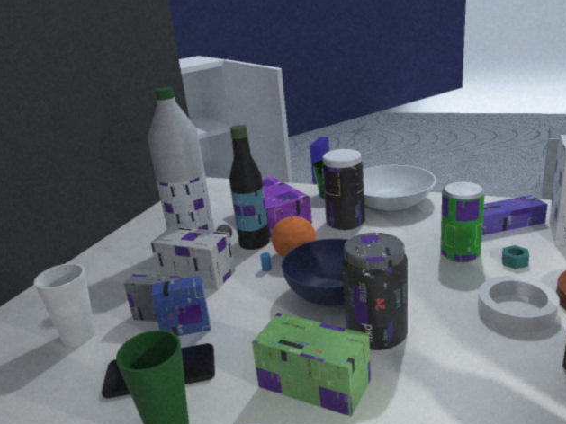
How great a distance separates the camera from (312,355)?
1.935ft

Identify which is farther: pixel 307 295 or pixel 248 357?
pixel 307 295

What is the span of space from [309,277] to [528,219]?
16.89 inches

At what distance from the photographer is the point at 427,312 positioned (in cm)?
75.8

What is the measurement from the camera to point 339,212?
39.51 inches

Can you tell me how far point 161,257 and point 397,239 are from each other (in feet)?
1.366

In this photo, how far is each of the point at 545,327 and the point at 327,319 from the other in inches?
11.56

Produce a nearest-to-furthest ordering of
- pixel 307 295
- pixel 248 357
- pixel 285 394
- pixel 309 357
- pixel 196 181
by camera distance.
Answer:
pixel 309 357 → pixel 285 394 → pixel 248 357 → pixel 307 295 → pixel 196 181

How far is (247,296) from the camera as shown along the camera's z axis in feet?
2.763

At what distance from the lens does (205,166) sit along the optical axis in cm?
204.6

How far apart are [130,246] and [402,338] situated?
0.598 meters

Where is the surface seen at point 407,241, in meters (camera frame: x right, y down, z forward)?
(0.228, 0.054, 0.958)

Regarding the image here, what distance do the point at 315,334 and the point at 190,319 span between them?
0.219m

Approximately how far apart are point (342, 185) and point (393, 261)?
35.7 cm

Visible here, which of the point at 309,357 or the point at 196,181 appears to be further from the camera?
the point at 196,181

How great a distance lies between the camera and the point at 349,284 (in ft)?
2.188

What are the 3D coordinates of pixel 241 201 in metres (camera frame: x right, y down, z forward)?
(-0.075, -0.019, 0.949)

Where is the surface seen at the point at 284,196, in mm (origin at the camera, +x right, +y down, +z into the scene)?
(4, -32, 1054)

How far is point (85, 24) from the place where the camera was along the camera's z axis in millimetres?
1009

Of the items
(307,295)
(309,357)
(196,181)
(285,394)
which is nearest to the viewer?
(309,357)

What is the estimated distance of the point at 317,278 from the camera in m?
0.858

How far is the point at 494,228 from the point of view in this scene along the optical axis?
37.33 inches
